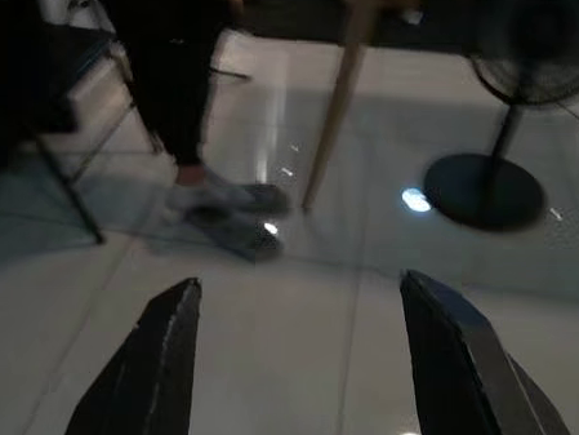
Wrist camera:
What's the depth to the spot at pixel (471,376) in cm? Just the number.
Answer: 7.7
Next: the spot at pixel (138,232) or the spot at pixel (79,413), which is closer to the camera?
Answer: spot at pixel (79,413)
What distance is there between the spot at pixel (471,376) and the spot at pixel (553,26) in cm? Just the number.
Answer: 120.6
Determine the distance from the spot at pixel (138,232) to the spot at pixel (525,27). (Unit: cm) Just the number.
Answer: 93.3
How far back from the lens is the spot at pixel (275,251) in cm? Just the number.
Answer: 117.2
